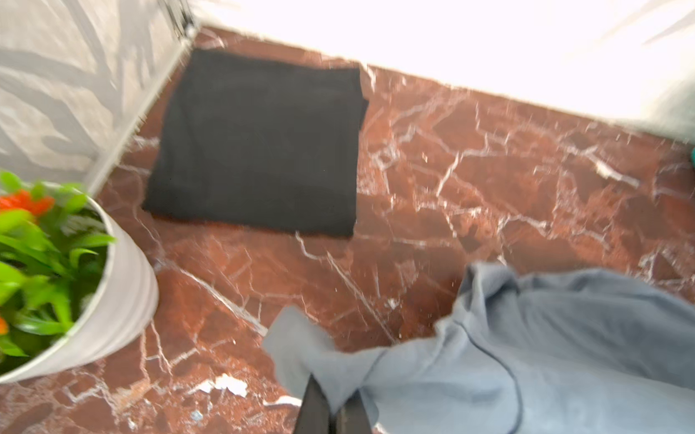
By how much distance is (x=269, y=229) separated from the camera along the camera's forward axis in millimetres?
332

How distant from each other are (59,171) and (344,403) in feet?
1.554

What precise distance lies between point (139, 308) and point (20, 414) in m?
0.144

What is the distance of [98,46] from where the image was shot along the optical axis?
364 millimetres

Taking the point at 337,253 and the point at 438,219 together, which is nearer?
the point at 337,253

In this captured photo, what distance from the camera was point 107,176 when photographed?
1.085 feet

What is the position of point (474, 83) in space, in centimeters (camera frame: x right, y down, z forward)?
(22.6, -22.3, 51.8)

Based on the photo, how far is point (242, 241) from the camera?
32.2 centimetres

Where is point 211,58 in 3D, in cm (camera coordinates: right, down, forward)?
(-19.6, -21.2, 39.3)

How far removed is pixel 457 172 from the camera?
0.408 meters

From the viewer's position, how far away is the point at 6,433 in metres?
0.225

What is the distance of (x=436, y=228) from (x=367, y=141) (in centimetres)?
14.9

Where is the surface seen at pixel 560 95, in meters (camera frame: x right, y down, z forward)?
(0.372, -0.200, 0.516)

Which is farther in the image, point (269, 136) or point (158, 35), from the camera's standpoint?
point (158, 35)

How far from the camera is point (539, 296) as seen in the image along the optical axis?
31.4 cm

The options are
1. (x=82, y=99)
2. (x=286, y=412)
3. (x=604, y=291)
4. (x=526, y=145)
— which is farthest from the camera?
(x=526, y=145)

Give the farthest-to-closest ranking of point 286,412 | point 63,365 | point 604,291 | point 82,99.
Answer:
point 82,99 → point 604,291 → point 286,412 → point 63,365

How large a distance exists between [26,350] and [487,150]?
52.3 centimetres

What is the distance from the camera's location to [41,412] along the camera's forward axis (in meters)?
0.234

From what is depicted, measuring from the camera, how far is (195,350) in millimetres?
272

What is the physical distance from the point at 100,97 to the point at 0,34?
0.388 ft

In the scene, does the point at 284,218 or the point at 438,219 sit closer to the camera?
the point at 284,218

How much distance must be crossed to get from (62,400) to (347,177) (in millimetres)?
351
